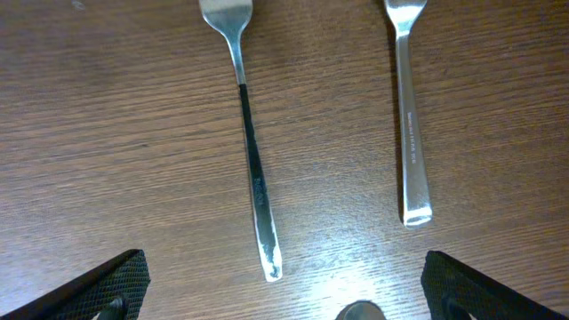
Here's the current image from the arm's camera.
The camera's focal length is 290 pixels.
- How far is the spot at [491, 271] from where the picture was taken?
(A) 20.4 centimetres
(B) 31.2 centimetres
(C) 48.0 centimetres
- A
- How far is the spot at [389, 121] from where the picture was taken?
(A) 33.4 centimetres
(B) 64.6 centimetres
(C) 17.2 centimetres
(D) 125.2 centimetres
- C
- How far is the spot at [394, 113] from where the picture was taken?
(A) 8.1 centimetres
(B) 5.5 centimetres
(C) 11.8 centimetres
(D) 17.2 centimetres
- D
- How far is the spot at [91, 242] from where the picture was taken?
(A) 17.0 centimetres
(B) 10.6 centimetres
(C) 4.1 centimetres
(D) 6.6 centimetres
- A
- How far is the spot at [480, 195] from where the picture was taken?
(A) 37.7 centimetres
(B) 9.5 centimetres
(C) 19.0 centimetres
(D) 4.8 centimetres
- C
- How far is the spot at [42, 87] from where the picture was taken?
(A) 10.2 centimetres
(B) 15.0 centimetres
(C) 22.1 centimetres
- B
